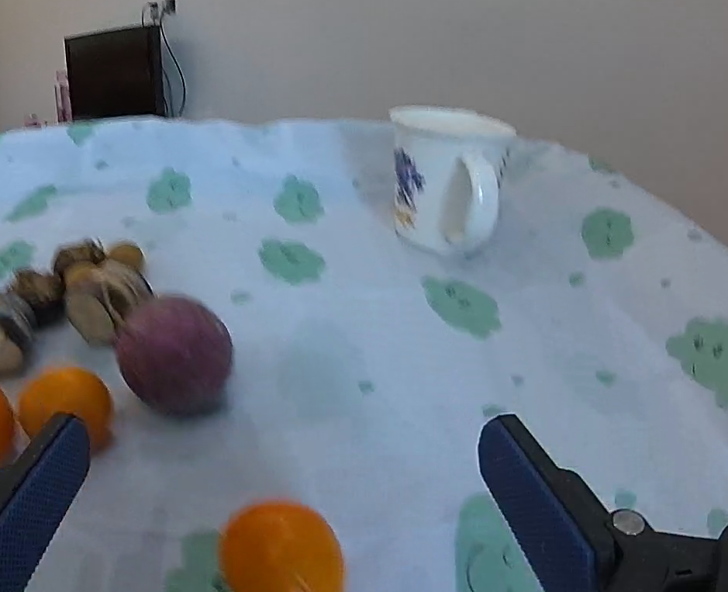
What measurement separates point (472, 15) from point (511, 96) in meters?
0.239

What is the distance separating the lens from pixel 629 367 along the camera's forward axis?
0.797 feet

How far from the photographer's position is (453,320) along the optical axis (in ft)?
0.912

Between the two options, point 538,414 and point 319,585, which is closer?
point 319,585

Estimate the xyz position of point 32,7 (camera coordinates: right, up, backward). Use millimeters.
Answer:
(-1968, 1816, -2009)

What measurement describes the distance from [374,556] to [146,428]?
0.108m

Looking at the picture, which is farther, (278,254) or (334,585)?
(278,254)

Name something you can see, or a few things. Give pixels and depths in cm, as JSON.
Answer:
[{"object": "white mug", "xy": [443, 181], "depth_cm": 32.6}]

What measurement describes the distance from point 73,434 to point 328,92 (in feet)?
4.833

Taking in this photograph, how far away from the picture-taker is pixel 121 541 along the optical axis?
13.5cm

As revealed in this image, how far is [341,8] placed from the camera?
125.1cm

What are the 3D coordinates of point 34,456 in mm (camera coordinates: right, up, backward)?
(-65, -34, -76)

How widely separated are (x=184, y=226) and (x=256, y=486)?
0.827ft

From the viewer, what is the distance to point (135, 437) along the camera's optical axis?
177 mm

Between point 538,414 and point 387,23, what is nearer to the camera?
point 538,414

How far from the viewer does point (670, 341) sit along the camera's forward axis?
245mm

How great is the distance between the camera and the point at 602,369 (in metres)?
0.243

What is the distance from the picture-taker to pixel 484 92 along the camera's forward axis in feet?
3.851
